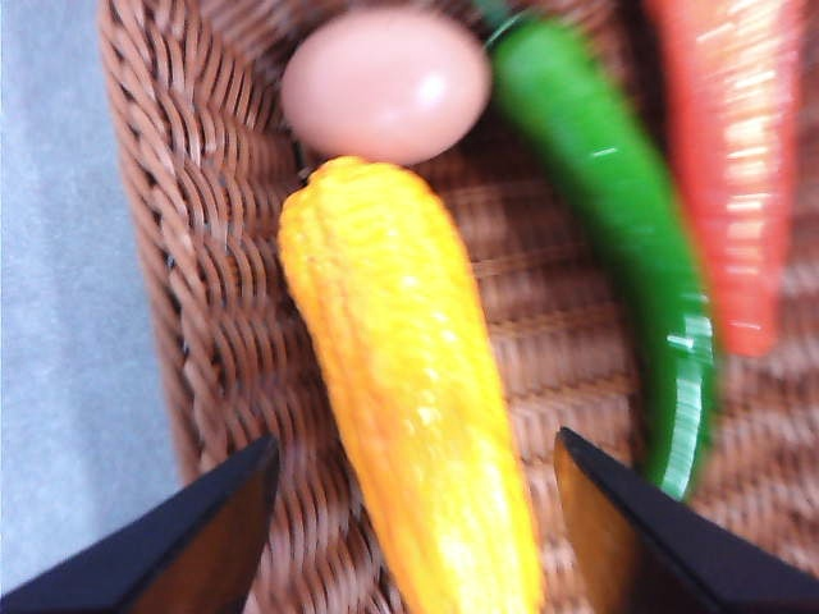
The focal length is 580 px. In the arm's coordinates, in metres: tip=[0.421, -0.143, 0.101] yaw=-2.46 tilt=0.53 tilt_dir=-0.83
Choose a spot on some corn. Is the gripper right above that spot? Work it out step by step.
Corn: pixel (410, 513)
Where the gripper would land: (426, 442)
Offset right in the picture ≈ -0.004 m
Offset up in the picture ≈ -0.017 m
Picture right, in the arm's axes = (cos(yaw), sin(yaw)) = (cos(-2.46), sin(-2.46)) = (-0.777, -0.630)
Picture up, in the arm's axes = (-sin(yaw), cos(yaw)) = (0.630, -0.777)
Move = offset right · picture right + offset up · picture up = -0.004 · (-0.777, -0.630) + (-0.017) · (0.630, -0.777) = (-0.008, 0.016) m
New position = tip + move = (0.421, -0.143) + (-0.008, 0.016) = (0.413, -0.127) m
Distance to move = √((-0.008)² + 0.016²) = 0.018 m
Lined up (within 0.02 m)? 0.018 < 0.02, so yes
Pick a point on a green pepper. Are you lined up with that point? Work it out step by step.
Green pepper: pixel (614, 218)
Where the gripper would land: (426, 442)
Offset right in the picture ≈ 0.055 m
Offset up in the picture ≈ 0.061 m
Picture right, in the arm's axes = (cos(yaw), sin(yaw)) = (cos(-2.46), sin(-2.46)) = (-0.777, -0.630)
Picture up, in the arm's axes = (-sin(yaw), cos(yaw)) = (0.630, -0.777)
Move = offset right · picture right + offset up · picture up = 0.055 · (-0.777, -0.630) + 0.061 · (0.630, -0.777) = (-0.004, -0.082) m
New position = tip + move = (0.421, -0.143) + (-0.004, -0.082) = (0.417, -0.225) m
Distance to move = √((-0.004)² + (-0.082)²) = 0.082 m
Lined up (within 0.02 m)? 0.082 ≥ 0.02, so no
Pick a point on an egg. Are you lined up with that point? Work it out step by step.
Egg: pixel (385, 83)
Where the gripper would land: (426, 442)
Offset right in the picture ≈ -0.010 m
Offset up in the picture ≈ 0.096 m
Picture right, in the arm's axes = (cos(yaw), sin(yaw)) = (cos(-2.46), sin(-2.46)) = (-0.777, -0.630)
Picture up, in the arm's axes = (-sin(yaw), cos(yaw)) = (0.630, -0.777)
Move = offset right · picture right + offset up · picture up = -0.010 · (-0.777, -0.630) + 0.096 · (0.630, -0.777) = (0.068, -0.068) m
New position = tip + move = (0.421, -0.143) + (0.068, -0.068) = (0.489, -0.211) m
Distance to move = √(0.068² + (-0.068)²) = 0.096 m
Lined up (within 0.02 m)? 0.096 ≥ 0.02, so no
